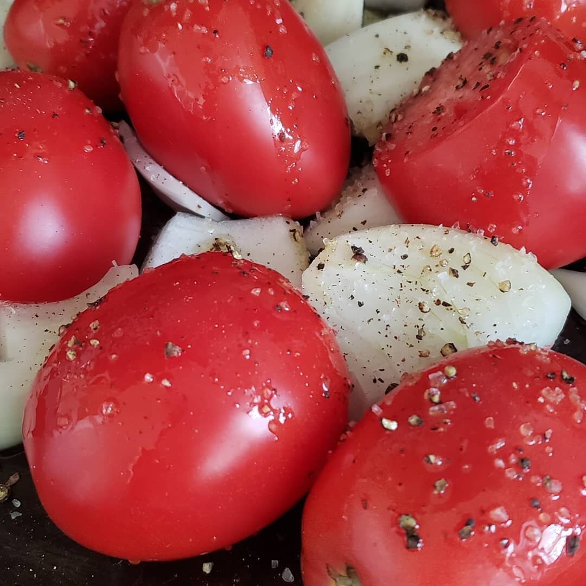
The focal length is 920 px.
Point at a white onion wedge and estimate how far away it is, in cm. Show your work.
Position in the image: (427, 300)
Endpoints: (314, 307), (565, 293)
Span in the image = √((565 - 314)² + (307 - 293)²) = 251 px
True span ≈ 5.1 cm
Distance from the camera = focal length · true span / span in the image = 920 · 5.1 / 251 = 18.7 cm
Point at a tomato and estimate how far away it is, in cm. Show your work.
Position in the image: (185, 409)
Endpoints: (46, 510), (316, 316)
Span in the image = √((316 - 46)² + (510 - 316)²) = 332 px
True span ≈ 5.7 cm
Distance from the camera = focal length · true span / span in the image = 920 · 5.7 / 332 = 15.8 cm
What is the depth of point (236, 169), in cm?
19.6
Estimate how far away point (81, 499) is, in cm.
15.8
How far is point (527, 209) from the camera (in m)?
0.186
